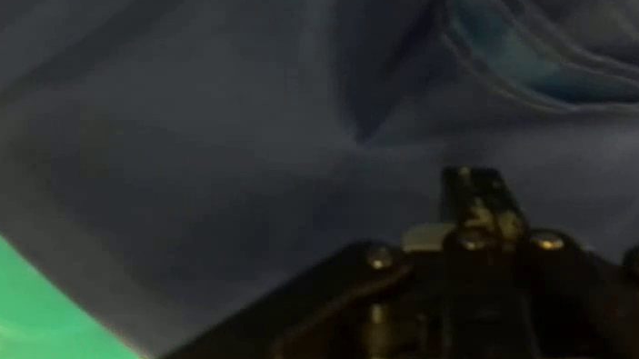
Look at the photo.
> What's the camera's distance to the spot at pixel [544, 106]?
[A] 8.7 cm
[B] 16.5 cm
[B]
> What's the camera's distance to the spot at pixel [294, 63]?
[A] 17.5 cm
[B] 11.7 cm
[A]
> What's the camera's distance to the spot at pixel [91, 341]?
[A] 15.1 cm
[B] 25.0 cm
[B]
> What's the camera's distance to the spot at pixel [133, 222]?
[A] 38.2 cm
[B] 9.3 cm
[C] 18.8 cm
[C]
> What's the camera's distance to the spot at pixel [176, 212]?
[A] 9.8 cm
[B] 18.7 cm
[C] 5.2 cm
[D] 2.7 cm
[B]
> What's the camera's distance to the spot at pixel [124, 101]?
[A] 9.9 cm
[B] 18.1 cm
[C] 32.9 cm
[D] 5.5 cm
[B]
